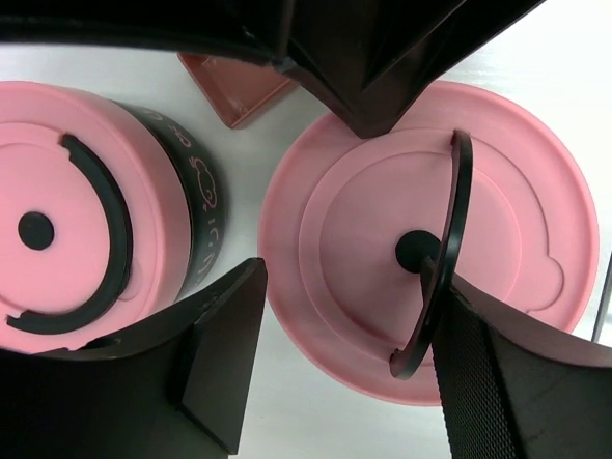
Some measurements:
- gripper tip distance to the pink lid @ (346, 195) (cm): 3
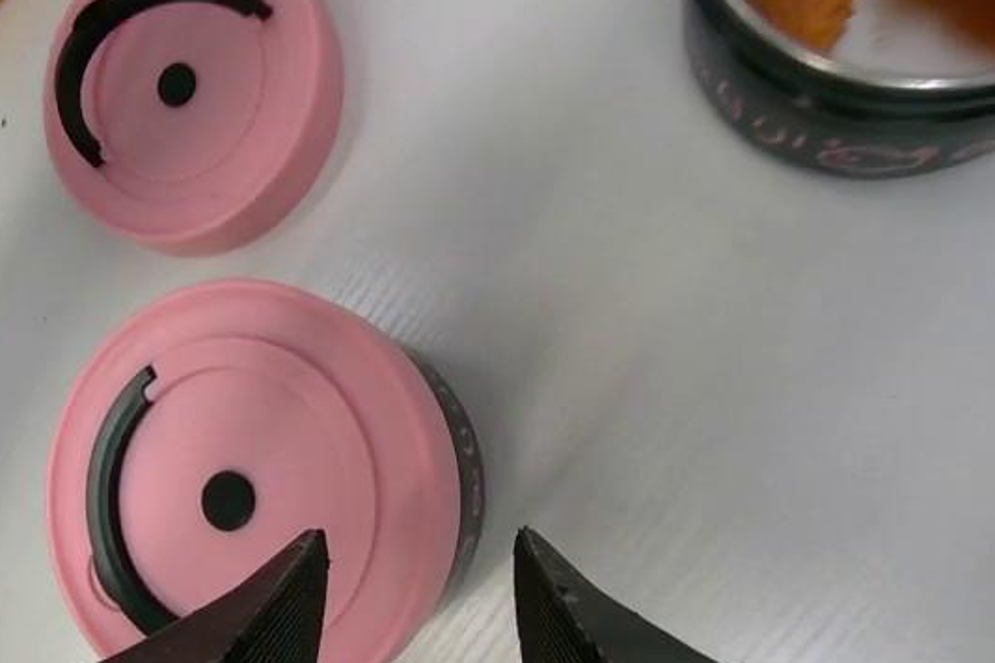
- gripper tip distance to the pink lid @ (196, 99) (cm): 21
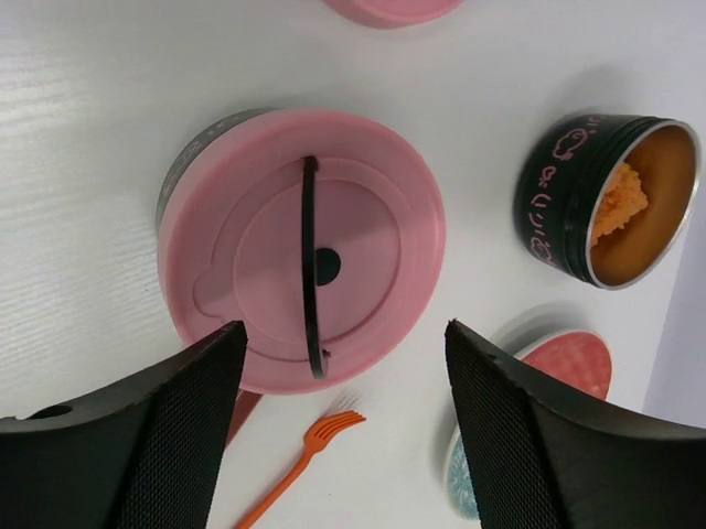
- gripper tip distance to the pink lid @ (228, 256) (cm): 5
